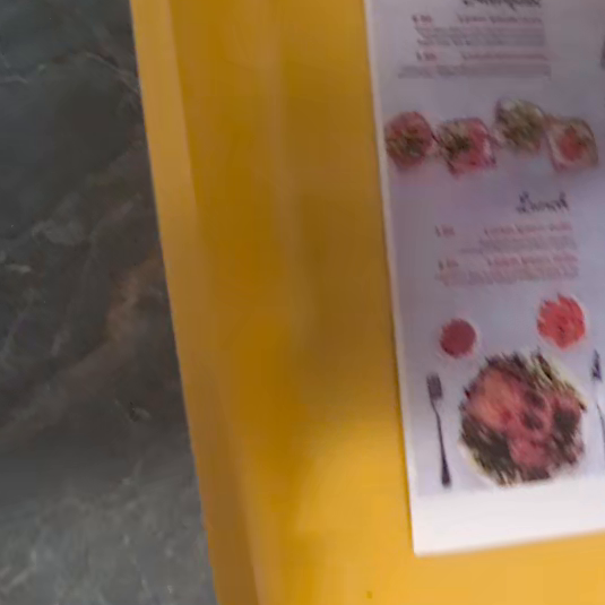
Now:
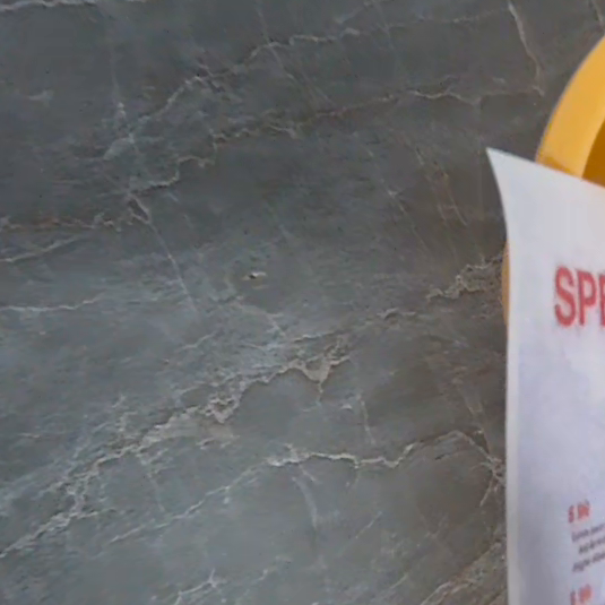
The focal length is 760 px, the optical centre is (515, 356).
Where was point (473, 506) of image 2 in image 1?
[109, 110]
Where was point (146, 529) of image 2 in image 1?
out of view
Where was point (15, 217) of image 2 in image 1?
out of view
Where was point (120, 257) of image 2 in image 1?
out of view
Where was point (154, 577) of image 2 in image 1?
out of view
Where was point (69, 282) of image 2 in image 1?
out of view
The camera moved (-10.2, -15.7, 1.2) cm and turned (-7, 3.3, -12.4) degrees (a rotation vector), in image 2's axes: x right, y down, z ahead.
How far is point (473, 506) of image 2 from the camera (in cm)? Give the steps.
In image 1: (109, 110)
Lens distortion: small, but non-square pixels can throw off triangulation
Estimated depth ≈ 19.6 cm
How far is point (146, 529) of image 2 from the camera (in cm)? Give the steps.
In image 1: out of view, so can't triangulate
Estimated depth ≈ 17.3 cm
